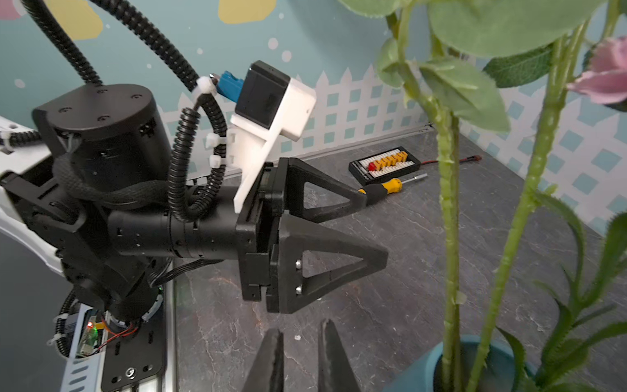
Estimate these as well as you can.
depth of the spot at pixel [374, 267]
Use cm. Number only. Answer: 19.5
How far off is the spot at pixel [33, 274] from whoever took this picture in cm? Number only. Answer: 40.5
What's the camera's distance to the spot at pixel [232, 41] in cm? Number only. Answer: 50.3
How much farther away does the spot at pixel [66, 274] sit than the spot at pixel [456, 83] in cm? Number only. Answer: 18.4
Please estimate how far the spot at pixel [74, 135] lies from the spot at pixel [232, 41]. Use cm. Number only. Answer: 43.3
